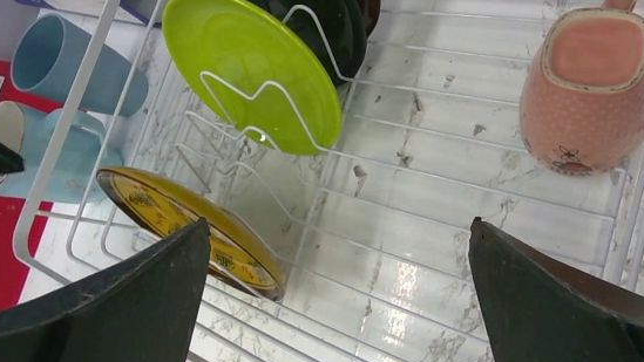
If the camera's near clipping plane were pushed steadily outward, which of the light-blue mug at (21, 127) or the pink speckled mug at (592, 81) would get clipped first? the pink speckled mug
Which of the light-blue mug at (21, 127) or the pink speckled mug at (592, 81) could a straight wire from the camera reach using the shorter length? the pink speckled mug
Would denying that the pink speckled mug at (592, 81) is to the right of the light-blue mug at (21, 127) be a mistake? yes
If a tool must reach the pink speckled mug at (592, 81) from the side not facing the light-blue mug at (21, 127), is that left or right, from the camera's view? right
